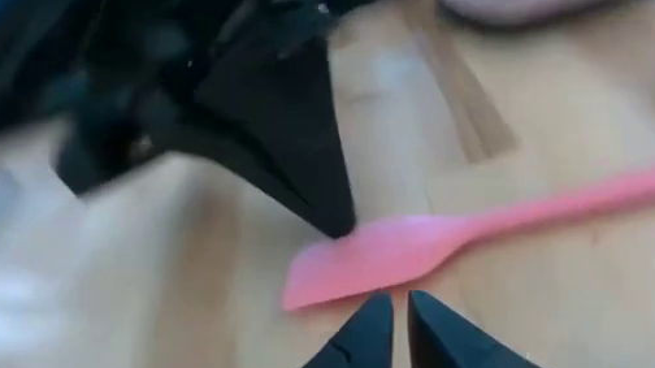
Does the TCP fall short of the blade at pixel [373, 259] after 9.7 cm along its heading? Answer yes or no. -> No.
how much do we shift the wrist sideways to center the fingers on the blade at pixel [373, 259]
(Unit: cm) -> Left 0.6 cm.
